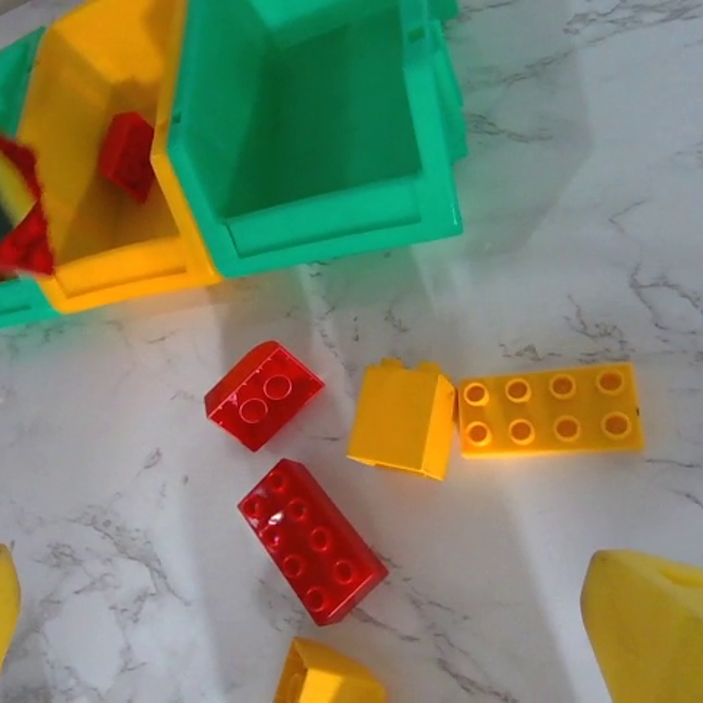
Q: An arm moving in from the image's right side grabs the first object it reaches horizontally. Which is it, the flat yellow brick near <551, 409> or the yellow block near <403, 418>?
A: The flat yellow brick
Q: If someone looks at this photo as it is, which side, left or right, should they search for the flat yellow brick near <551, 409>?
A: Right
